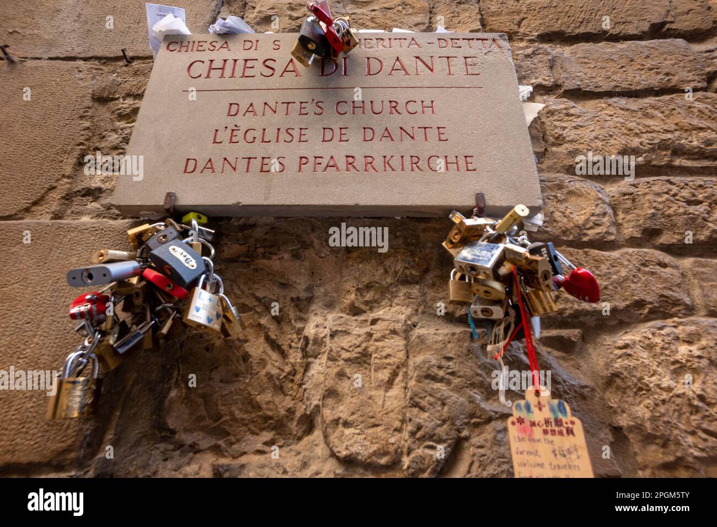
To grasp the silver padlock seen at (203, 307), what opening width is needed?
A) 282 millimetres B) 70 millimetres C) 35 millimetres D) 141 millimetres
C
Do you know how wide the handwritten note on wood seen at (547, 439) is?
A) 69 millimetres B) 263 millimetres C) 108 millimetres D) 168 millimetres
A
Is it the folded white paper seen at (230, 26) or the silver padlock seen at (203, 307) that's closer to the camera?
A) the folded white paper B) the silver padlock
B
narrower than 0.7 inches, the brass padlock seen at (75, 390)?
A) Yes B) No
B
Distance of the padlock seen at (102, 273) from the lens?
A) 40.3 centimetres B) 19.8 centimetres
A
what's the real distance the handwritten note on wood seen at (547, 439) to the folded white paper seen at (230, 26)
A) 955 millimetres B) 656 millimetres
B
